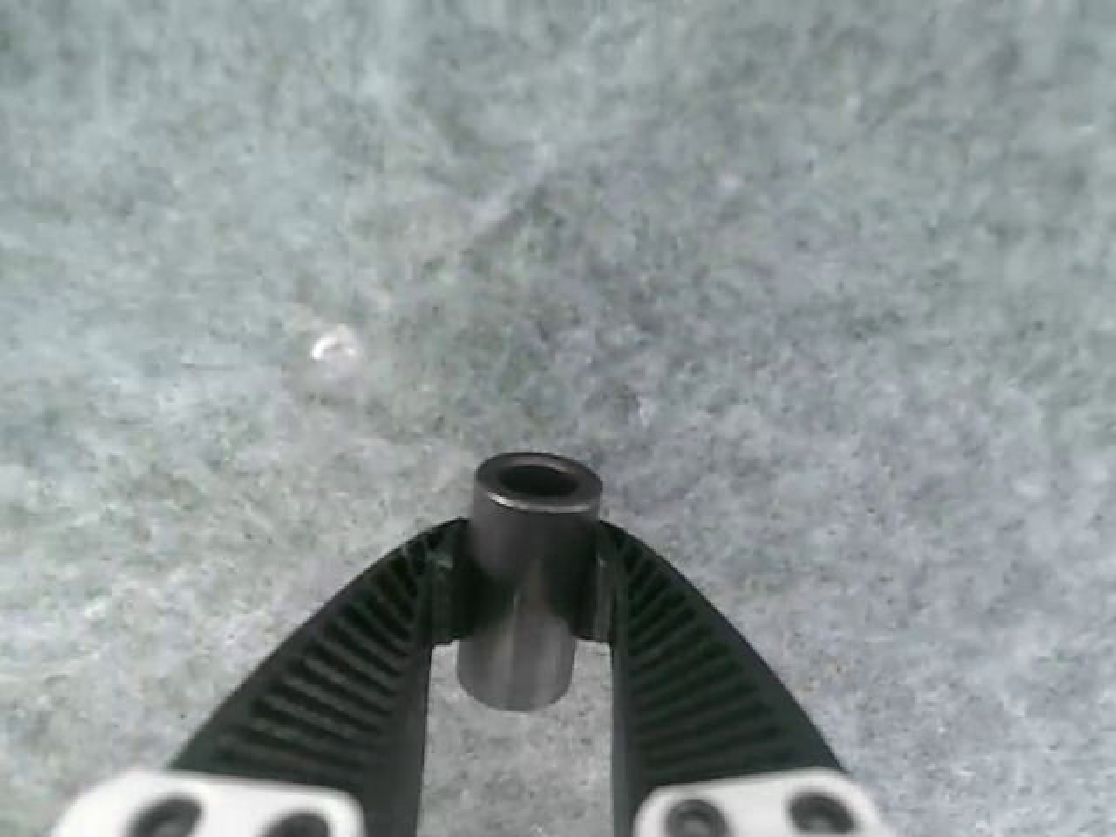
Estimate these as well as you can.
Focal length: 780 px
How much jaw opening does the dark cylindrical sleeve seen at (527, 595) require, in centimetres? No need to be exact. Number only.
2
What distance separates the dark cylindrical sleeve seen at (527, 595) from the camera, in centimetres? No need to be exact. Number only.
11
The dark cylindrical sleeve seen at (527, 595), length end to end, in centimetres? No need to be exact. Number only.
4
